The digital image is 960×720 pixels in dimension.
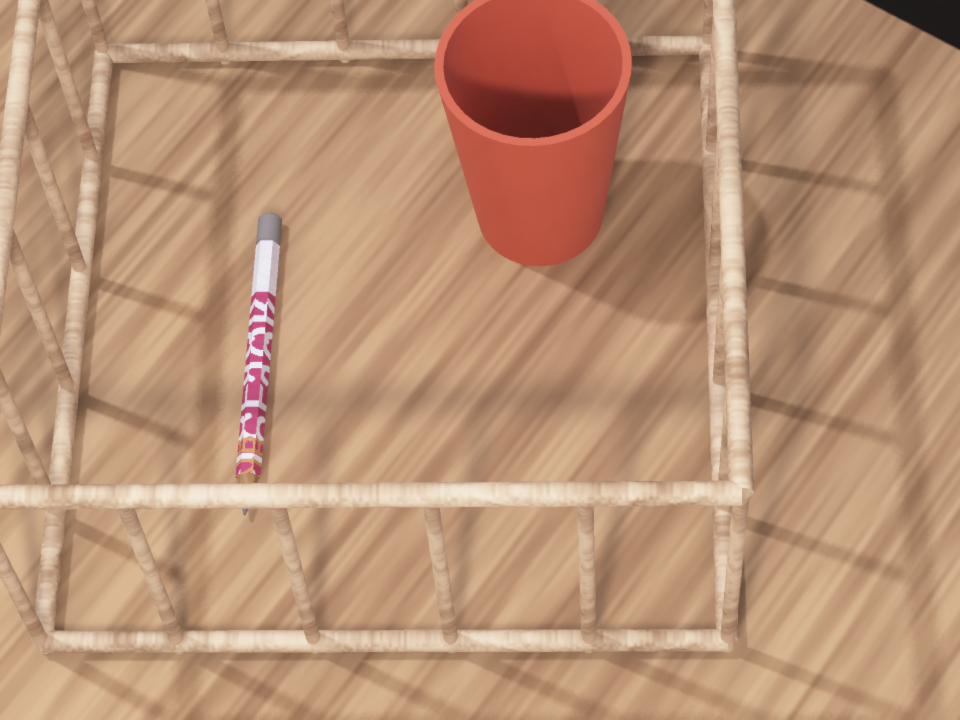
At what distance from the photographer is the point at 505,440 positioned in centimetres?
90.9

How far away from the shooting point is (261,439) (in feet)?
2.979

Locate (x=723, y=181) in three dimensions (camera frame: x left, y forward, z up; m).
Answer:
(-0.077, 0.814, 0.056)

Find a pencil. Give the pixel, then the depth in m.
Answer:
[258, 350], 0.922 m

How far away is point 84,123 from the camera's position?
944mm

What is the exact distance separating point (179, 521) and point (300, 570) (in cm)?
9.7

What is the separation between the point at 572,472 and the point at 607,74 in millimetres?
139

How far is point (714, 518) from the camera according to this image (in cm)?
88.4

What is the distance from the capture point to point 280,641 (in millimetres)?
868

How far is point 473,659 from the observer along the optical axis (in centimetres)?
87.0

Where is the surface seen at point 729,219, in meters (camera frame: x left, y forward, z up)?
(-0.078, 0.806, 0.044)

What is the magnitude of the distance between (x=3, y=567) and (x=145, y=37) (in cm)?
26.6

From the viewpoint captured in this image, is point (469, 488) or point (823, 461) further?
point (823, 461)

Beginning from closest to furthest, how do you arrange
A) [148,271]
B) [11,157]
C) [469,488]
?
1. [469,488]
2. [11,157]
3. [148,271]

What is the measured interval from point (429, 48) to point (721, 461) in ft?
0.731

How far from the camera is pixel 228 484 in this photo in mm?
771

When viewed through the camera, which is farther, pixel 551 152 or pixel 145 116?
pixel 145 116

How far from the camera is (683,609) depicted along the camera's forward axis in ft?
2.872
